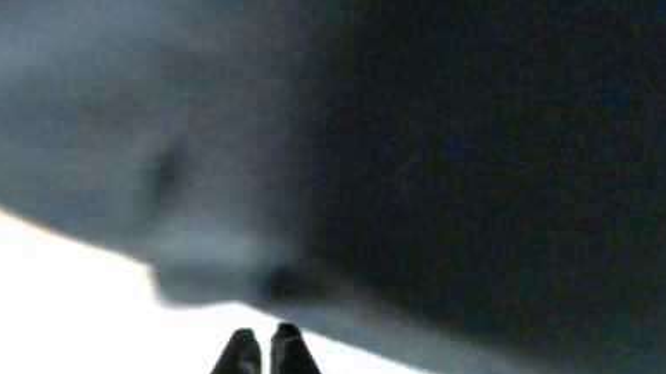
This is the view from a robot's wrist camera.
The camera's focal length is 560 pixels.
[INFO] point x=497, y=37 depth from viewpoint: 114mm
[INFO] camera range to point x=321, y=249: 141mm
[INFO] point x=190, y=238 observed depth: 148mm
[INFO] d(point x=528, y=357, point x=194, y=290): 88mm
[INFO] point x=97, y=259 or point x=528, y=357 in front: point x=528, y=357
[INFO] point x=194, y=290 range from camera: 158mm
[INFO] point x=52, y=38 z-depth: 134mm
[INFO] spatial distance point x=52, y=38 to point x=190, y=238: 63mm
